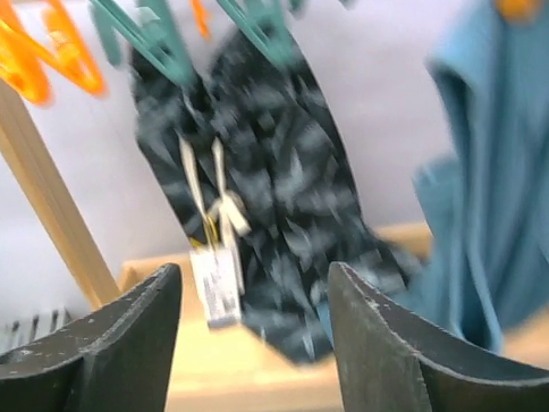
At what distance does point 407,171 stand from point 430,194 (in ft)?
1.561

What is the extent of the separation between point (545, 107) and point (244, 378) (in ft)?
1.230

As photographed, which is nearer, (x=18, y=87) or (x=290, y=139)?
(x=18, y=87)

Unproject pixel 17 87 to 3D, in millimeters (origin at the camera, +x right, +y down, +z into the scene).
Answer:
(-162, -74, 275)

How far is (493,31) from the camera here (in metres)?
0.186

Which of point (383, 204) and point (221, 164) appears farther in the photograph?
point (383, 204)

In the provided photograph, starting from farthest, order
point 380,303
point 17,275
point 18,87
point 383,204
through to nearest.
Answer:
point 383,204
point 17,275
point 18,87
point 380,303

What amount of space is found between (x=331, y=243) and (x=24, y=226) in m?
0.423

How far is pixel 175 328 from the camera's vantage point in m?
0.137

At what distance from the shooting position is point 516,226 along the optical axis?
0.261m

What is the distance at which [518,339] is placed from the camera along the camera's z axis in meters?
0.474

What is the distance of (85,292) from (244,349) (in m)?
0.202

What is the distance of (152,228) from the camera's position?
2.178ft

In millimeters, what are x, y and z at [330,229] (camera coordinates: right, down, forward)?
(73, 31, 586)

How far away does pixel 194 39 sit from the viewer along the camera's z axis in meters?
0.537

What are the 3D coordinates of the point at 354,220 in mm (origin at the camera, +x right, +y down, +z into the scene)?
(106, 20, 597)

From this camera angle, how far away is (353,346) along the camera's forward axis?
0.111 metres

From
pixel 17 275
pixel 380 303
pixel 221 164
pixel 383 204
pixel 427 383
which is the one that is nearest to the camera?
pixel 427 383

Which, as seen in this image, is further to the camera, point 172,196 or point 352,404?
point 172,196

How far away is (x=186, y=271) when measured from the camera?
0.672 m

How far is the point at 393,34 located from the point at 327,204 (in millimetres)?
254

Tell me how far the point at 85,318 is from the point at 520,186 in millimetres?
227

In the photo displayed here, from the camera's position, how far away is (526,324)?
0.331 metres
